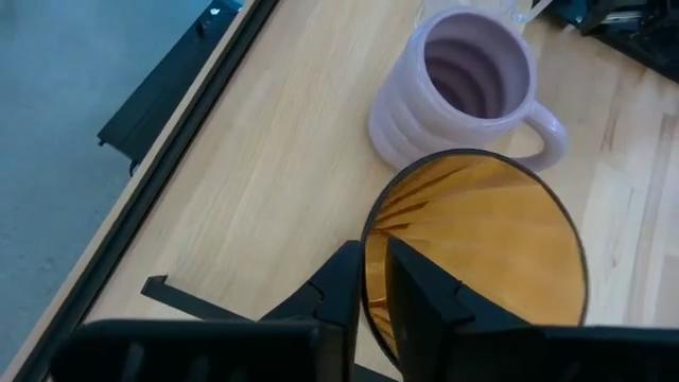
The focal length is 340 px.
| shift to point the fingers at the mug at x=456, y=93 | 75 mm right and 39 mm up |
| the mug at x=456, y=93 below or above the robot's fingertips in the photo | above |
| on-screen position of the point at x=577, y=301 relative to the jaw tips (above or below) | below |
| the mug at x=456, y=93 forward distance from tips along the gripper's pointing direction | 172 mm |
